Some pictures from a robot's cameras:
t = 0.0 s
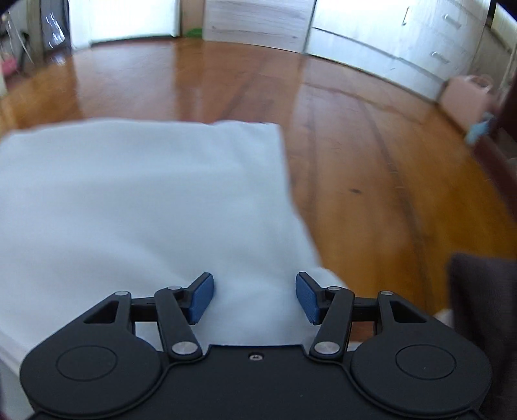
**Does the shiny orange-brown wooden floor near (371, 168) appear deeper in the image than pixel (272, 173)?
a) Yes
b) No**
a)

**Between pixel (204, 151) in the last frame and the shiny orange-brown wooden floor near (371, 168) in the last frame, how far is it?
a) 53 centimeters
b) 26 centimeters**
b)

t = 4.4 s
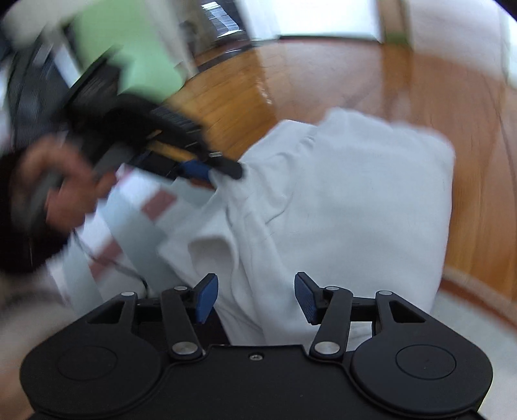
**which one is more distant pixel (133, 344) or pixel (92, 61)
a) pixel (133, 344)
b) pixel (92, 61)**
b)

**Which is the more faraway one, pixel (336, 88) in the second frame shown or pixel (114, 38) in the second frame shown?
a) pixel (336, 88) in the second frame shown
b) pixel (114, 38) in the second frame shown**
b)

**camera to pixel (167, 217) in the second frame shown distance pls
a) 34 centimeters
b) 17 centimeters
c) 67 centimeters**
a)

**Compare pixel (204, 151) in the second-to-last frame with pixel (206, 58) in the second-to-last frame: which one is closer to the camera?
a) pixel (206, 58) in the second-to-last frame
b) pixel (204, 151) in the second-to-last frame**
b)

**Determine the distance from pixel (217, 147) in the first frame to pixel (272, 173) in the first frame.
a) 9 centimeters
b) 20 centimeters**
a)

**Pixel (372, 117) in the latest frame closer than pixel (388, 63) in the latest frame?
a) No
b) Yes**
b)

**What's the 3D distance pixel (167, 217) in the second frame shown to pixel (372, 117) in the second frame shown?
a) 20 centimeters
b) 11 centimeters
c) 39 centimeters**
c)

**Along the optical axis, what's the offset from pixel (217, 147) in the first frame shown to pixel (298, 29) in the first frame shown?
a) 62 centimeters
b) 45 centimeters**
b)

